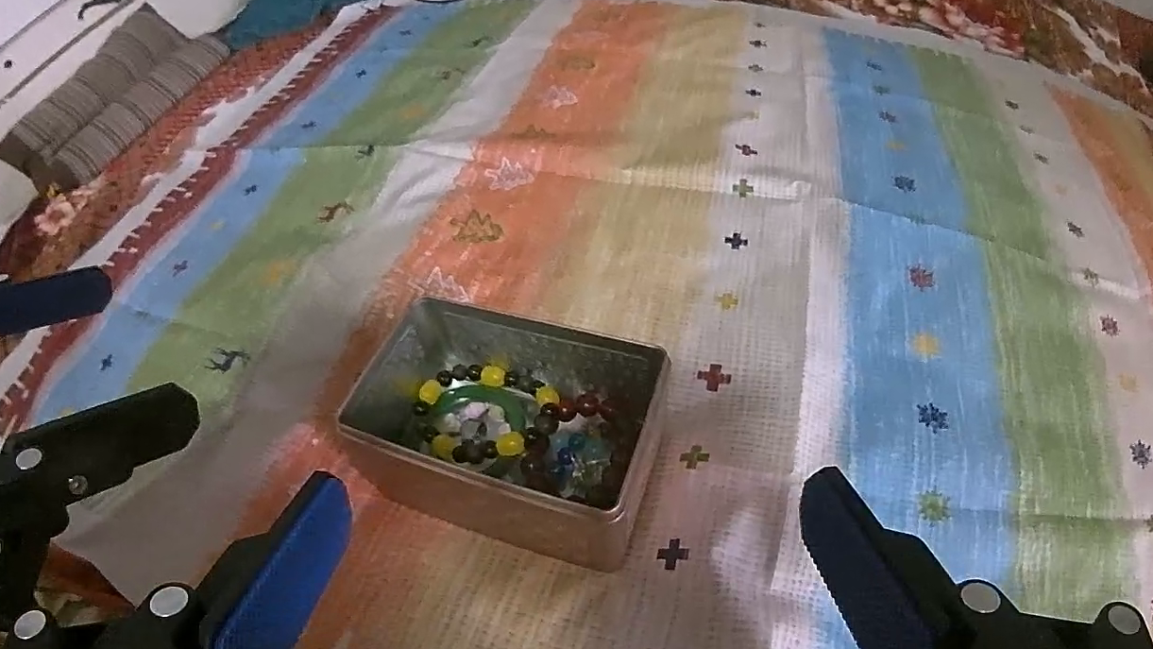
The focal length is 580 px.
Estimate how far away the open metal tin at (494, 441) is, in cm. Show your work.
Actual span ≈ 11.1 cm
Edge pixels: (469, 530), (529, 320)
Span in the image = √((529 - 469)² + (530 - 320)²) = 218 px
Depth = focal length · actual span / span in the image = 580 · 11.1 / 218 = 29.5 cm
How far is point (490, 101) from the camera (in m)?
0.555
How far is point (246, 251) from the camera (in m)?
0.441
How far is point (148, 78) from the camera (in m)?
0.652
